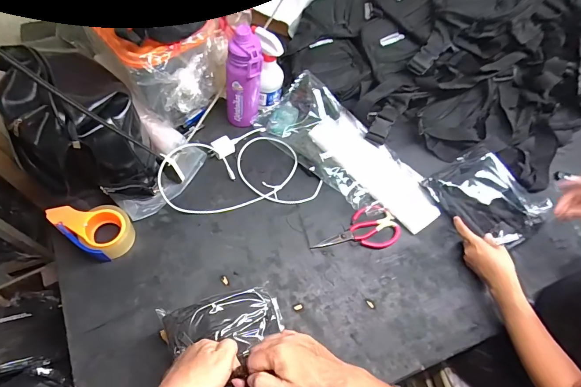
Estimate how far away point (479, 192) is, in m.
0.696
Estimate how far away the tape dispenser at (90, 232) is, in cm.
67.0
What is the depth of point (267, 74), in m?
0.740
